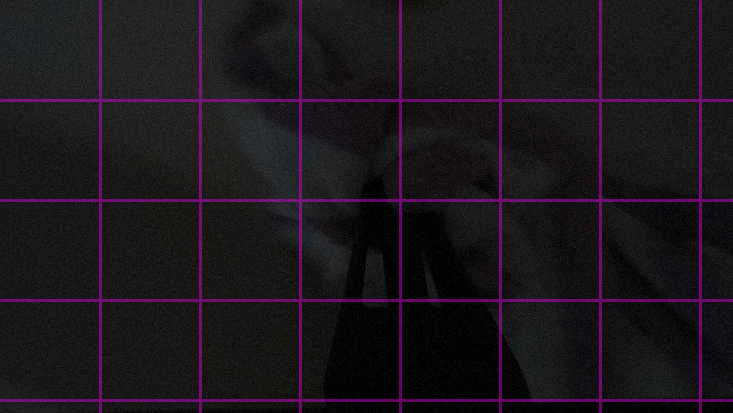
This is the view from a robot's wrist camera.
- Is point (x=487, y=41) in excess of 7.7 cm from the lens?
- yes
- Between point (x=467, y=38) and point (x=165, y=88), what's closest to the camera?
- point (x=467, y=38)
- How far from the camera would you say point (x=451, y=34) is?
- 18.6 cm
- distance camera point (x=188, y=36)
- 20.6 cm
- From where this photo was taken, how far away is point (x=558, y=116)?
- 18.0 cm
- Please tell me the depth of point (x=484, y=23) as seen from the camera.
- 18.1 cm
